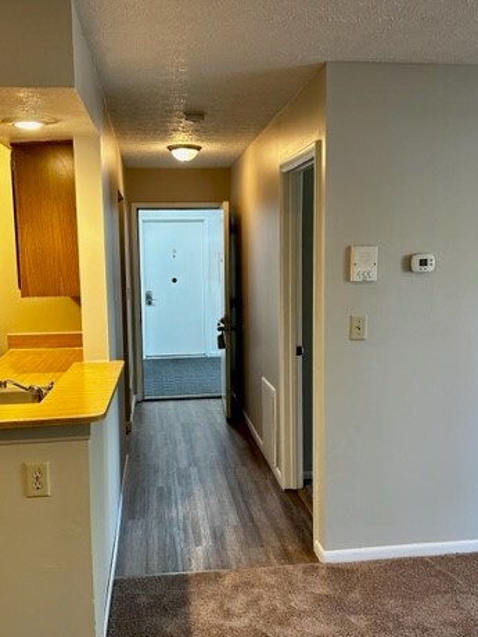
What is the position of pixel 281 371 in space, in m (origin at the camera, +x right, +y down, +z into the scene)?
(0.27, 0.34, 3.69)

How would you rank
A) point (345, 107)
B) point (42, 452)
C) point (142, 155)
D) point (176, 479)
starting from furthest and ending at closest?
point (142, 155) > point (176, 479) > point (345, 107) > point (42, 452)

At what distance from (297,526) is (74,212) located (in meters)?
2.06

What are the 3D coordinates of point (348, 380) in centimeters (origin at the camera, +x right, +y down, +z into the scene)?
(51, 29, 277)

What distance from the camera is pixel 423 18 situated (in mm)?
2150

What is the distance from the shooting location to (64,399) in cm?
214

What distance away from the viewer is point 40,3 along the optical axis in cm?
184

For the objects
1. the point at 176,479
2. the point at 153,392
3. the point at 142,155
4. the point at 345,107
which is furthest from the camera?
the point at 153,392

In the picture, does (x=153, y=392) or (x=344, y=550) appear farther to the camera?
(x=153, y=392)

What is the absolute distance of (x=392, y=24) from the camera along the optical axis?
7.19 ft

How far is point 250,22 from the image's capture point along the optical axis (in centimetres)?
213

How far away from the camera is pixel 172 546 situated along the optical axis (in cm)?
304

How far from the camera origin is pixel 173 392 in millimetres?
6577

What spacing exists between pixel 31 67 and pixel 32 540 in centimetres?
155

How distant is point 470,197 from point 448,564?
1.75 metres

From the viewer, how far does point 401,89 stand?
2.70m

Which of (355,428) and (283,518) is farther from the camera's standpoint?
(283,518)

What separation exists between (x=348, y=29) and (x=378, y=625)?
233 cm

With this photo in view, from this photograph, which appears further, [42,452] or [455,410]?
[455,410]

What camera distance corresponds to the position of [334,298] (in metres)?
2.72

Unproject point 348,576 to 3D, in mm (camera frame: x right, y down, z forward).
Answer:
(506, 1199, 2723)

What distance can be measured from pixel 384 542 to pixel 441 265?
4.49 feet

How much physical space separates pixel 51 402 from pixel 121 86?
5.48 feet
